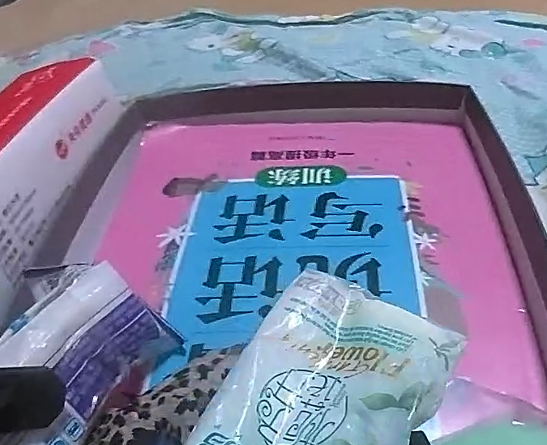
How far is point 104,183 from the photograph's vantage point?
280mm

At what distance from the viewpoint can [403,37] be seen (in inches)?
17.85

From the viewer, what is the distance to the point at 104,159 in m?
0.285

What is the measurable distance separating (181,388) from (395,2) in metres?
0.539

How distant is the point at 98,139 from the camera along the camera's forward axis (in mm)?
285

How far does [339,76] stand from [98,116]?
19.8 centimetres

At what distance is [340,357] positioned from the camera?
0.118 metres

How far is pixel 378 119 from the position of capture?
1.026ft

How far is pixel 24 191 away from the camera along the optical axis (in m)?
0.218

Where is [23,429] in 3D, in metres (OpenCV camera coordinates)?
(-0.070, 0.054, 0.117)

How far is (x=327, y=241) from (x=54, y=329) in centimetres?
13.3

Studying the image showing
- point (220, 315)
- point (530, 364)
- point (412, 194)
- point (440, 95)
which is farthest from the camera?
point (440, 95)

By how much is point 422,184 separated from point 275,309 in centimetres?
15.8

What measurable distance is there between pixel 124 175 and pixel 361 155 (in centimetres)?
14.1

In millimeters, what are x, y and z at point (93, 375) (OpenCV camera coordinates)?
(-59, 48, 150)

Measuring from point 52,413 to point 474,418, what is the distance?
0.397 feet

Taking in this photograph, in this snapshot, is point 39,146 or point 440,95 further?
point 440,95

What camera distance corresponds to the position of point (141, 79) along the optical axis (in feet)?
1.499

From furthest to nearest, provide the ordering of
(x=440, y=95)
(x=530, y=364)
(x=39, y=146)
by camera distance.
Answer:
(x=440, y=95) → (x=39, y=146) → (x=530, y=364)

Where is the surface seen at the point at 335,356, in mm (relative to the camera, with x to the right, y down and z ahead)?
(15, 33, 119)

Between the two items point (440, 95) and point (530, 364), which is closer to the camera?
point (530, 364)

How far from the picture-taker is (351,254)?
0.746ft

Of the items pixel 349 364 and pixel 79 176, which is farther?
pixel 79 176
